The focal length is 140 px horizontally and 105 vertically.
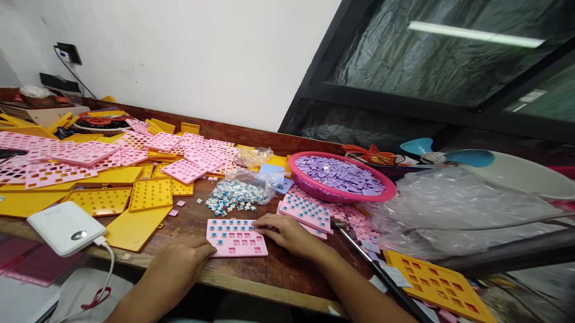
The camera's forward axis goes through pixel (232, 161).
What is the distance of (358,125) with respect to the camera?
2.551 ft

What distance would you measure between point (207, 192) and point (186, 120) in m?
0.549

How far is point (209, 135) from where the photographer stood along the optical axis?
31.72 inches

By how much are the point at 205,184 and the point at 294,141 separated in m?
0.546

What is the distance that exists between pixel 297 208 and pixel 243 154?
358mm

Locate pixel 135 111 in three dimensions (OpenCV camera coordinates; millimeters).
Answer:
(-530, -367, 780)

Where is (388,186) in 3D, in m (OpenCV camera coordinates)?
(0.529, 0.109, 0.479)

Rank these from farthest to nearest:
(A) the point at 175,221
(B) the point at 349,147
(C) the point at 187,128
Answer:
(C) the point at 187,128 → (B) the point at 349,147 → (A) the point at 175,221

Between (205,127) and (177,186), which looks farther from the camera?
(205,127)

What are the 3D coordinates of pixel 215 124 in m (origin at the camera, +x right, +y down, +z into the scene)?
(-0.089, -0.263, 0.761)

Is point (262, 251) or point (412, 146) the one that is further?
point (412, 146)

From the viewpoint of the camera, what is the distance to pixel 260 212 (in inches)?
17.18

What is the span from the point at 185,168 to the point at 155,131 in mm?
327

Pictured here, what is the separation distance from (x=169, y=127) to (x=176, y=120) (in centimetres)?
7.5

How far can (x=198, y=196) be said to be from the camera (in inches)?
17.96

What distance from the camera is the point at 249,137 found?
2.509ft

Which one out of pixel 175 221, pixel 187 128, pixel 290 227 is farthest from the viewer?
pixel 187 128

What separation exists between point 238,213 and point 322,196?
0.301 metres

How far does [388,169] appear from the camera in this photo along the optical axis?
58.6 cm

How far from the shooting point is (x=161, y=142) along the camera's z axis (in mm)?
594

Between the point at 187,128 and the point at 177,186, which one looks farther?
the point at 187,128

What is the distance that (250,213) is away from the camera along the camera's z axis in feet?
1.403

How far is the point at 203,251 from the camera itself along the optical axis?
9.16 inches
